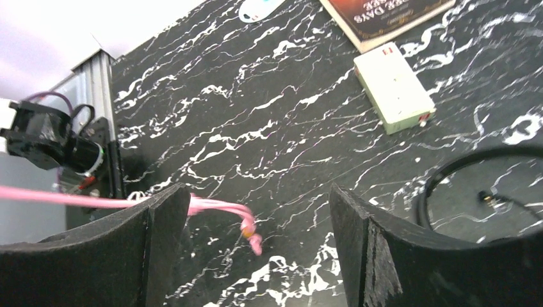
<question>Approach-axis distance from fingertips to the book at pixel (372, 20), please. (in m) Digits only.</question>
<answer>0.339</answer>
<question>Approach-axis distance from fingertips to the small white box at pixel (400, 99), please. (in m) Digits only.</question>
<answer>0.179</answer>
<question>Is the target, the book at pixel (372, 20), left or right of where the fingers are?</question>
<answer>right</answer>
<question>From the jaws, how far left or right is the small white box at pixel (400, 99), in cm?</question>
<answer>right 16.3</answer>
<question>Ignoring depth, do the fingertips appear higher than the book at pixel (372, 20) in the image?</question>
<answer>no</answer>
